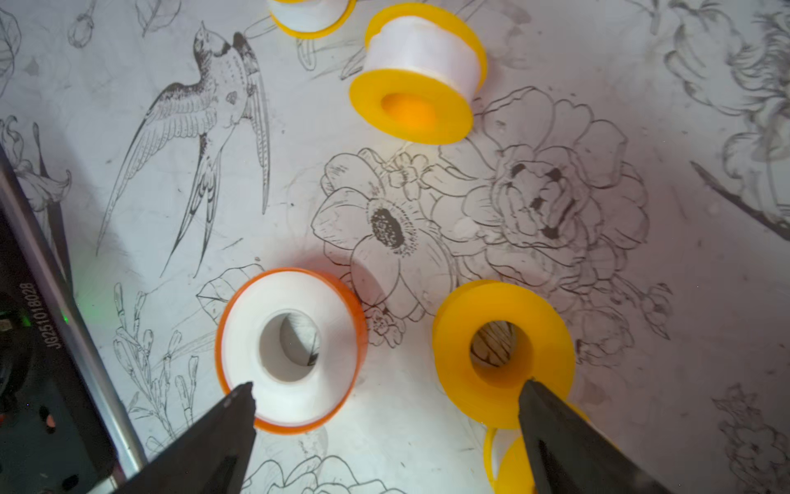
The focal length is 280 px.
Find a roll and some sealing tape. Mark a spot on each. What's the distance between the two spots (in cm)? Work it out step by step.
Roll: pixel (412, 89), depth ≈ 11.9 cm
Sealing tape: pixel (300, 395), depth ≈ 13.1 cm
Offset in the image plane ≈ 13.9 cm
Depth offset = 13.1 - 11.9 = 1.2 cm
Straight-line distance = √(offset in the image plane² + depth offset²) = √(13.9² + 1.2²) = 14.0 cm
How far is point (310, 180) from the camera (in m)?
0.16
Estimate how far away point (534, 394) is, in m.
0.09
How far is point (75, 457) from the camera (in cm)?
15.4
